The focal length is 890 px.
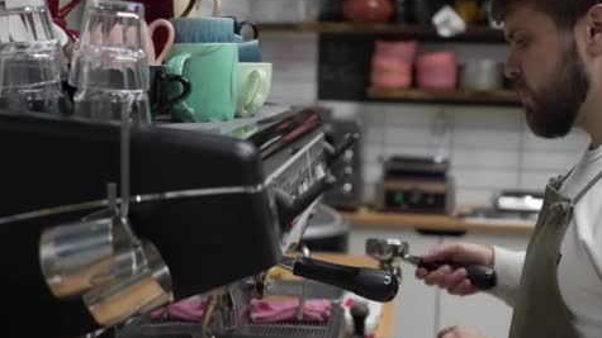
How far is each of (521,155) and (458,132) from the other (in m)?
0.30

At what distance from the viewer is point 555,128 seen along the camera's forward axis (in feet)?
4.53

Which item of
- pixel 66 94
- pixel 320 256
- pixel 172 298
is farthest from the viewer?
pixel 320 256

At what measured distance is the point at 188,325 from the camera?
143 cm

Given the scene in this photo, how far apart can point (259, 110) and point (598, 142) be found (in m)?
0.53

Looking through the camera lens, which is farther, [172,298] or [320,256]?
[320,256]

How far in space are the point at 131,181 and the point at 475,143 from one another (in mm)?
3354

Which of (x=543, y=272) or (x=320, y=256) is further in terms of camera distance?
(x=320, y=256)

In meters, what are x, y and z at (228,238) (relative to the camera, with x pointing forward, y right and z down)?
(0.80, -0.07, 0.06)

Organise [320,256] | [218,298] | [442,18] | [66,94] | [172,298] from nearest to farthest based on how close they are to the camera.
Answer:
[172,298] → [66,94] → [218,298] → [320,256] → [442,18]

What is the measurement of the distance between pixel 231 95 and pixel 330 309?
2.16 ft

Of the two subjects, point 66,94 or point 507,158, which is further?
point 507,158

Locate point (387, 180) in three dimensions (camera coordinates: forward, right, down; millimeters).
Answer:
(3651, 354, 47)

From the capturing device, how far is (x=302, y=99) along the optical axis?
13.4ft

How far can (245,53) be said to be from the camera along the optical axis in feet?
4.73

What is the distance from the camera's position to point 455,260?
166 centimetres

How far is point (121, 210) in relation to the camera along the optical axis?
30.9 inches

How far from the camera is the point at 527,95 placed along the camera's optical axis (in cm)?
139

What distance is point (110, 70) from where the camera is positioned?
2.94ft

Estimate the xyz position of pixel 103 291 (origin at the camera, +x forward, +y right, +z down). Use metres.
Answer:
(0.74, -0.16, 0.10)

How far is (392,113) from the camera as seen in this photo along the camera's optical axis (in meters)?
4.04

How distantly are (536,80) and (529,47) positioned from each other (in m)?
0.05

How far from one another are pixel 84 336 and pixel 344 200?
9.34 feet
